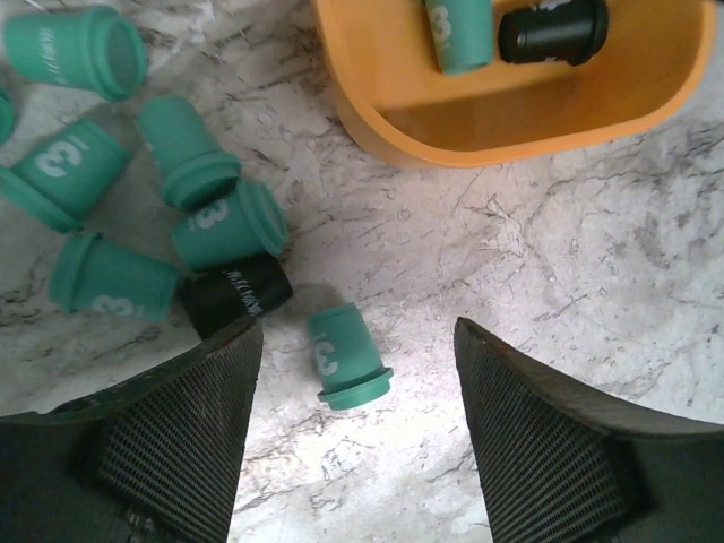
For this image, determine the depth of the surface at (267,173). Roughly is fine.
Roughly 214 millimetres.
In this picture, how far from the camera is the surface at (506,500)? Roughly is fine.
Roughly 106 millimetres.
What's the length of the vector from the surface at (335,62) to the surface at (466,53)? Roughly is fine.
Roughly 81 millimetres.
